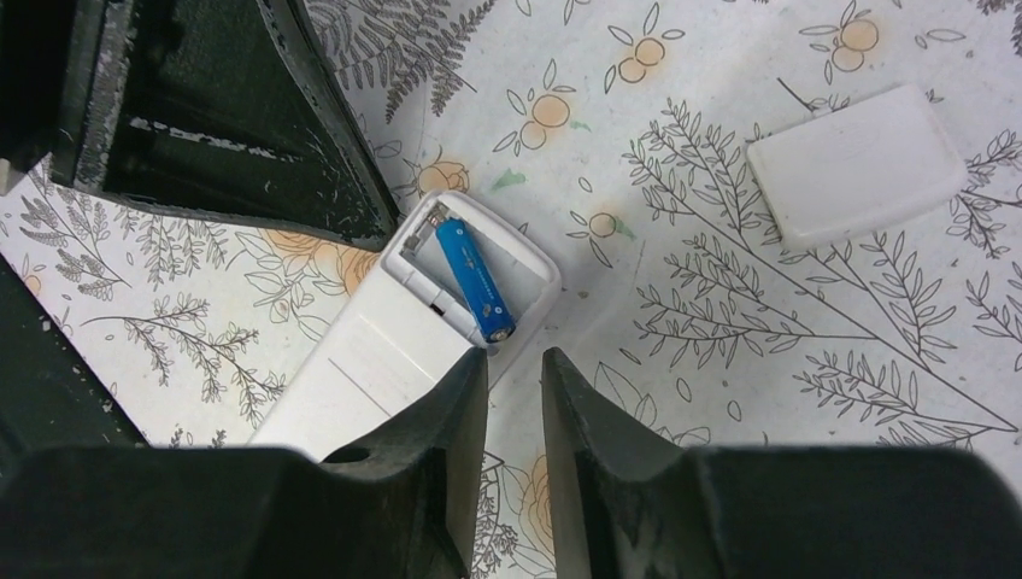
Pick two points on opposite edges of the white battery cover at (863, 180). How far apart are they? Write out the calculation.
Real size ~ 3.6 cm
Edges: (836, 111), (882, 228)
Size in the image = sqrt((882 - 836)**2 + (228 - 111)**2) = 126 px
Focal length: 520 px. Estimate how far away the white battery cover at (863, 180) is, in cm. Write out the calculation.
Depth = focal length * real size / size in the image = 520 * 3.6 / 126 = 14.9 cm
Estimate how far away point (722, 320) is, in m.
0.157
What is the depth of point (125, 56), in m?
0.112
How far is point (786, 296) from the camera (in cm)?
15.3
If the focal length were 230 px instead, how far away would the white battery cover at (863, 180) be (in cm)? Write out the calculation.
Depth = focal length * real size / size in the image = 230 * 3.6 / 126 = 6.6 cm
